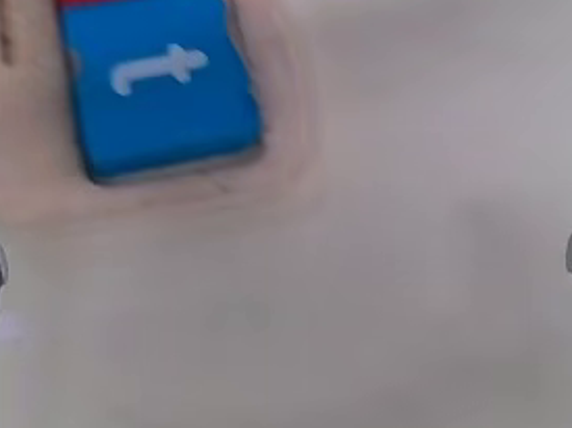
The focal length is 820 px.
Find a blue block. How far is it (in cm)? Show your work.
Location: (165, 96)
Edge pixels: (72, 97), (242, 62)
Size in pixels = sqrt((242 - 72)^2 + (97 - 62)^2) = 174 px
Physical size ≈ 3.1 cm
Distance from the camera = focal length * physical size / size in pixels = 820 * 3.1 / 174 = 14.6 cm
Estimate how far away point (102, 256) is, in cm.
13.9
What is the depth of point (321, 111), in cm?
15.0
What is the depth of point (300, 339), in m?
0.135
